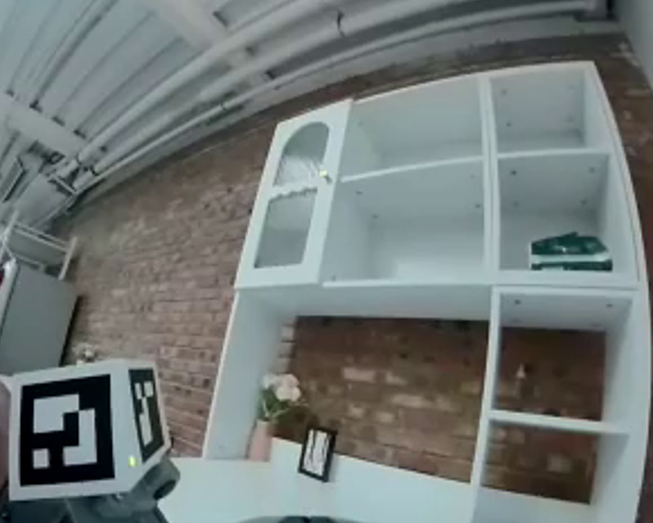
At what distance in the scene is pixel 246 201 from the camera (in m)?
1.82

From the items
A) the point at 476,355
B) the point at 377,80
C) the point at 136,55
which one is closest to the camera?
the point at 476,355

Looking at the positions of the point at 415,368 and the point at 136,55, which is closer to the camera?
the point at 415,368

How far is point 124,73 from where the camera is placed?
237.7cm

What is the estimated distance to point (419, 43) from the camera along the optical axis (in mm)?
1638

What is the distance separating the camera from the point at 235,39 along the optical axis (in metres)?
1.69

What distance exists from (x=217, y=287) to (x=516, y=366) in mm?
1357

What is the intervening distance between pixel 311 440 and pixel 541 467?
26.60 inches

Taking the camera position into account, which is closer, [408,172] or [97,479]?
[97,479]

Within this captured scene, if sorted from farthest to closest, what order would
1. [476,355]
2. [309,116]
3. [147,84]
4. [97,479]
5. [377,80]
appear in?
[147,84]
[377,80]
[309,116]
[476,355]
[97,479]

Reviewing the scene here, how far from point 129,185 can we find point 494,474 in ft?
10.79

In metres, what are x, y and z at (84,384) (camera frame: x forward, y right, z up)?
(0.129, -0.112, -0.052)

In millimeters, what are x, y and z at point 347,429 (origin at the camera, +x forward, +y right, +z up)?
(1019, 75, -544)

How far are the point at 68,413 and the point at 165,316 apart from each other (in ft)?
6.09

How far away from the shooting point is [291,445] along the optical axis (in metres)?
1.00

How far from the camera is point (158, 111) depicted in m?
2.39

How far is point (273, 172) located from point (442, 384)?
903mm

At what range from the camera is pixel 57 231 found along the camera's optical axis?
373.3 cm

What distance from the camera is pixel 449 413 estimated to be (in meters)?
0.90

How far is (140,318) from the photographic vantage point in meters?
1.91

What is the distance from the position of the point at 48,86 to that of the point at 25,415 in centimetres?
368.7

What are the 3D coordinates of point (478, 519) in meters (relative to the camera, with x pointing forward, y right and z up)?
(0.602, 0.364, -0.571)

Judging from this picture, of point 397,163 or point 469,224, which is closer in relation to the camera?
point 469,224
